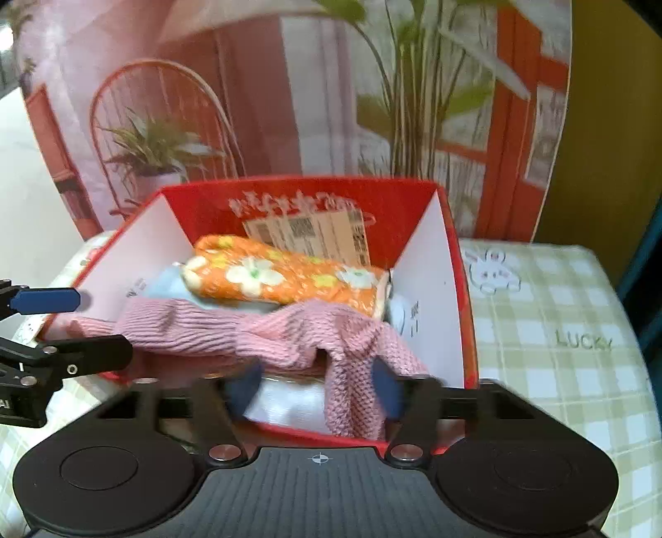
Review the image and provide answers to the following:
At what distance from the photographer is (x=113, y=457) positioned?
1.84 inches

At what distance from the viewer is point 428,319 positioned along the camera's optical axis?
20.2 centimetres

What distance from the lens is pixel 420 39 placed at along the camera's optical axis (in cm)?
28.3

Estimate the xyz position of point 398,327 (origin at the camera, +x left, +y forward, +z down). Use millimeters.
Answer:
(-65, 239, 30)

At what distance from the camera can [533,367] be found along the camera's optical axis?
0.252 metres

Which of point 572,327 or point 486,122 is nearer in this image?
point 572,327

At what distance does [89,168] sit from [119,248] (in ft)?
1.981

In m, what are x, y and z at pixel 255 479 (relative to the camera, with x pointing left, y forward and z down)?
(0.011, 0.049, 0.035)

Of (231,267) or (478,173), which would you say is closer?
(231,267)

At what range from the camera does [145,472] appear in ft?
0.148

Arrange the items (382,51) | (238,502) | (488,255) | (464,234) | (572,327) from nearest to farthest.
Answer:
(238,502), (572,327), (382,51), (488,255), (464,234)

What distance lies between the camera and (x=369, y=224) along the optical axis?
0.995 feet

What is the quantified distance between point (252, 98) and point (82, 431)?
1.622 feet

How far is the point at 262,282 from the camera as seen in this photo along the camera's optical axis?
0.244 meters

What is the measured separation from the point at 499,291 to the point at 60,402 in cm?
56.6

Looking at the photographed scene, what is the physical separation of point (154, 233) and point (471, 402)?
0.349 meters

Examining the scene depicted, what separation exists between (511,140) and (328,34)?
0.291 meters

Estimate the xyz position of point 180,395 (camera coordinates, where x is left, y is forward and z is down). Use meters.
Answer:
(0.039, 0.079, 0.030)

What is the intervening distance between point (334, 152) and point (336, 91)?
10.1cm

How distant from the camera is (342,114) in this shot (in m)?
0.399

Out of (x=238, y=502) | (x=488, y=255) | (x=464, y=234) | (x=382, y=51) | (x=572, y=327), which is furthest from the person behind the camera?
(x=464, y=234)

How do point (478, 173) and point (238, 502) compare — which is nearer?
point (238, 502)

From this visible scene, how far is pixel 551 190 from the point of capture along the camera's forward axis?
1.172ft
